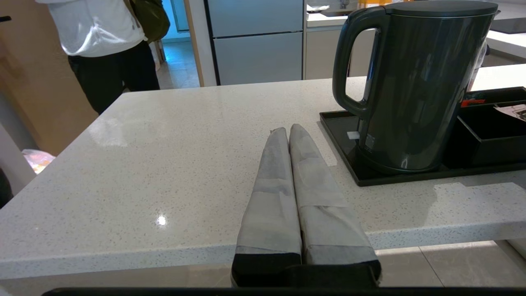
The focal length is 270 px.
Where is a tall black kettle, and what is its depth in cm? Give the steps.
Pixel: (414, 82)
Edges: (335, 56), (464, 96)
Span in the image = √((464 − 335)² + (96 − 56)²) = 135 px
Actual span ≈ 18.6 cm
Distance from the camera = focal length × actual span ÷ span in the image = 270 × 18.6 ÷ 135 = 37.2 cm
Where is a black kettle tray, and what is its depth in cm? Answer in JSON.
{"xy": [341, 144], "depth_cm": 52.0}
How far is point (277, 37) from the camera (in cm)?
196.8
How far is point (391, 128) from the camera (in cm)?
40.6
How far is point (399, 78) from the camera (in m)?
0.368
